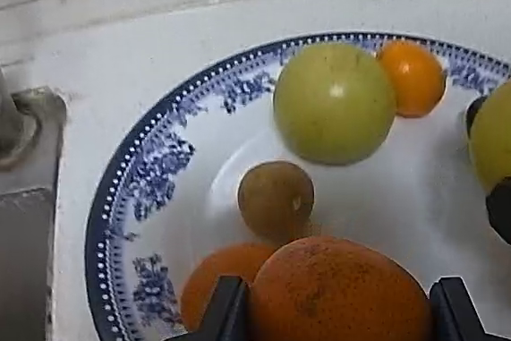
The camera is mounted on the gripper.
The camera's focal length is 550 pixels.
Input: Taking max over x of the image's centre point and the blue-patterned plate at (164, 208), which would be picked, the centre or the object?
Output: The centre
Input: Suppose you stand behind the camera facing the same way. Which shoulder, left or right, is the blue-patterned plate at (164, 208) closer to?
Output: Left
